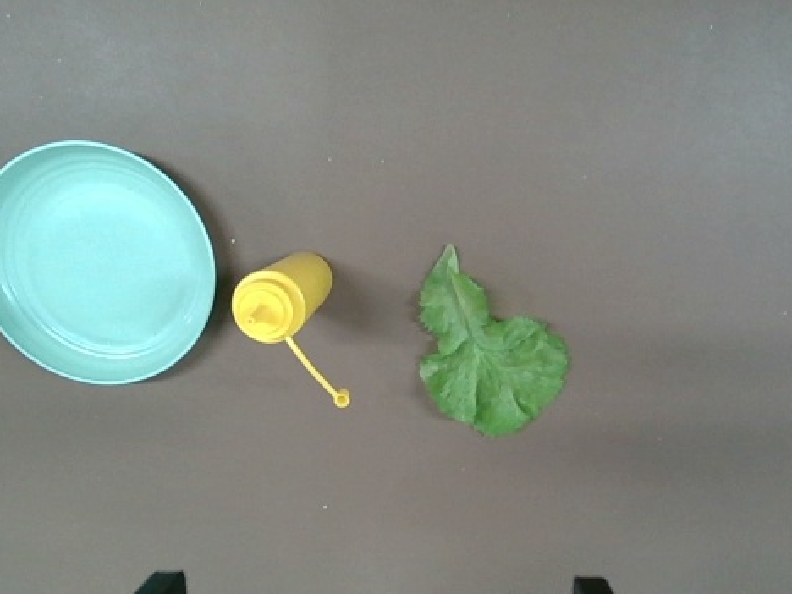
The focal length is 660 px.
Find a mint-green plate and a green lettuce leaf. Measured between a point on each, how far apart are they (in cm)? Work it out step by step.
Mint-green plate: pixel (92, 256), depth ≈ 54.6 cm
Green lettuce leaf: pixel (495, 371), depth ≈ 56.8 cm
Gap across the image ≈ 35.3 cm
Depth gap = 56.8 − 54.6 = 2.2 cm
Straight-line distance = √(gap across the image² + depth gap²) = √(35.3² + 2.2²) = 35.4 cm
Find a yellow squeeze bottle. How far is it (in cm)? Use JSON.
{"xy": [280, 295], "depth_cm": 40.8}
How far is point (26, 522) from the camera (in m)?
0.617
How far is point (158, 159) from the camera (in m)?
0.531
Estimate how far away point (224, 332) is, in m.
0.569
